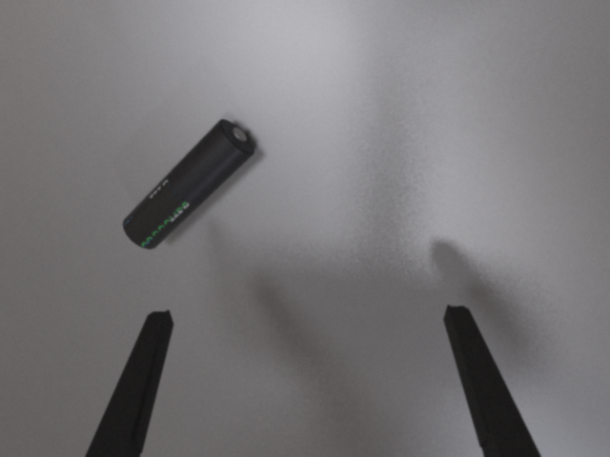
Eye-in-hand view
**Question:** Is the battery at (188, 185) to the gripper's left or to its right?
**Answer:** left

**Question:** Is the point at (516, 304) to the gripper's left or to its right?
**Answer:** right

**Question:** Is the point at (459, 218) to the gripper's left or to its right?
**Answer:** right

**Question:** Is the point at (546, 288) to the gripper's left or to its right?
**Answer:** right

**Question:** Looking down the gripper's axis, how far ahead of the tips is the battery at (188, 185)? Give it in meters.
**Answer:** about 0.041 m

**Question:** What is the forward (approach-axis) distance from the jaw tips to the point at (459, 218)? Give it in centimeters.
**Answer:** about 3.3 cm

